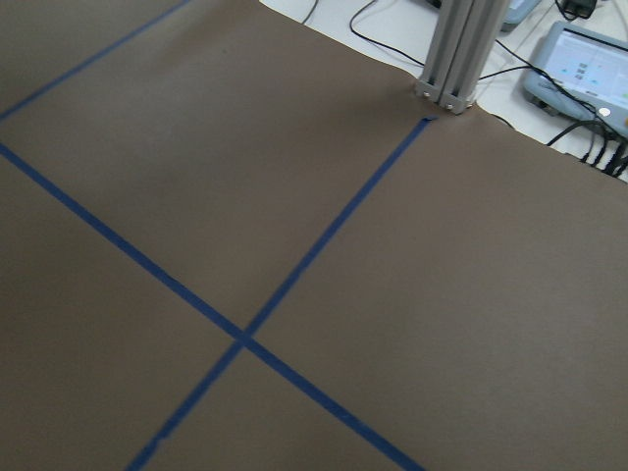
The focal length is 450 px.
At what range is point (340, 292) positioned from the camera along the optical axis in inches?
16.95

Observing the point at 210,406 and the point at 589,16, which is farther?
the point at 589,16

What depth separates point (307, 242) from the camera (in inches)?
18.07

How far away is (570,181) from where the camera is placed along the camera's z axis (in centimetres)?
51.5

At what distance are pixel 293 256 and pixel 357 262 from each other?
63mm

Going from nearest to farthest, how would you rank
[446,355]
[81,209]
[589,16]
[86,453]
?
1. [86,453]
2. [446,355]
3. [81,209]
4. [589,16]

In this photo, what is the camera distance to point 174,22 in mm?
642

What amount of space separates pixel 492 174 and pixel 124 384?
0.432m

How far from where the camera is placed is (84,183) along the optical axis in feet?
1.597

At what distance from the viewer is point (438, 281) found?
441 millimetres

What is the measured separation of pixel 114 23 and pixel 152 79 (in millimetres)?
138

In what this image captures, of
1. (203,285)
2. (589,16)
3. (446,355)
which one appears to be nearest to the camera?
(446,355)

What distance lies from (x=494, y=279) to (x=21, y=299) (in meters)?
0.446

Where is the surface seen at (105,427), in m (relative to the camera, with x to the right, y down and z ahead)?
(-0.167, 0.154, 0.361)

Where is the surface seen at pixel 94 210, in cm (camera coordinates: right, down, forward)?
(-22.8, -2.4, 46.9)

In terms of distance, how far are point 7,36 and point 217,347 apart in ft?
1.770

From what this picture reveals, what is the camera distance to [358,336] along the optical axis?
0.409m

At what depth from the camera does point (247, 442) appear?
359mm

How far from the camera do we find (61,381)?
378mm

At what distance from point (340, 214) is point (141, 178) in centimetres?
21.9

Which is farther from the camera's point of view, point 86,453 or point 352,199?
point 352,199

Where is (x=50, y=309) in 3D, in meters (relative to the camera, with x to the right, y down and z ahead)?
(-0.240, 0.069, 0.411)

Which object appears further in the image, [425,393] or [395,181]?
[395,181]
